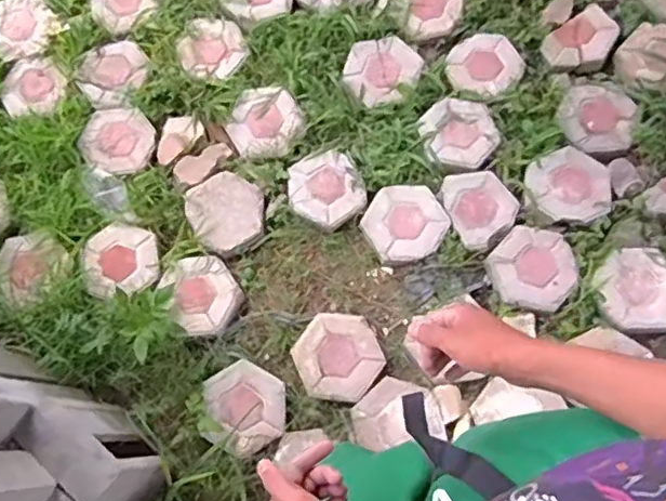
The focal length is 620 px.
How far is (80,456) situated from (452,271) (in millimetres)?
912

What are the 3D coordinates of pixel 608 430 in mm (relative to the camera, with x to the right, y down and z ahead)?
(232, 151, 536)

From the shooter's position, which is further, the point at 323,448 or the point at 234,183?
the point at 234,183

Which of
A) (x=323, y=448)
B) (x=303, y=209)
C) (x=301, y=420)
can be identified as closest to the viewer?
(x=323, y=448)

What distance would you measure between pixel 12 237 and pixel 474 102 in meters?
1.211

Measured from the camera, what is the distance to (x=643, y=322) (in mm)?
1464

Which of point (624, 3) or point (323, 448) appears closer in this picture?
point (323, 448)

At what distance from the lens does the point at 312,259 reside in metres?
1.576

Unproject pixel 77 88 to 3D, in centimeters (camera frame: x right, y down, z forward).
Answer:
(-68.7, -43.6, 164.8)

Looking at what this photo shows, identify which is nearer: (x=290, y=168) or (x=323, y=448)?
(x=323, y=448)

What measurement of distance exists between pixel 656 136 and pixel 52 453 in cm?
155.3

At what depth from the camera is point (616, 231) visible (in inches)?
60.63

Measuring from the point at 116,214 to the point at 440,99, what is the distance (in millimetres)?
894

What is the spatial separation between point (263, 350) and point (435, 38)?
0.952m

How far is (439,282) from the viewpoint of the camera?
60.23 inches

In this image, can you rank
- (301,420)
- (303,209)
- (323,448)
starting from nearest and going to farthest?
(323,448), (301,420), (303,209)

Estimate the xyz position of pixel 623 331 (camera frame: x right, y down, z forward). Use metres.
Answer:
(0.672, 0.187, 1.469)

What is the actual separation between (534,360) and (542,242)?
1044 millimetres

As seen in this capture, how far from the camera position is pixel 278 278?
5.126 ft

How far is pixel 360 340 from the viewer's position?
1448 millimetres

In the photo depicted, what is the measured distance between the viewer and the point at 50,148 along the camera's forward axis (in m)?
1.561

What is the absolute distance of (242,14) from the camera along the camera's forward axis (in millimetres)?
1709

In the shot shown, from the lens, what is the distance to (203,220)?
5.161 feet
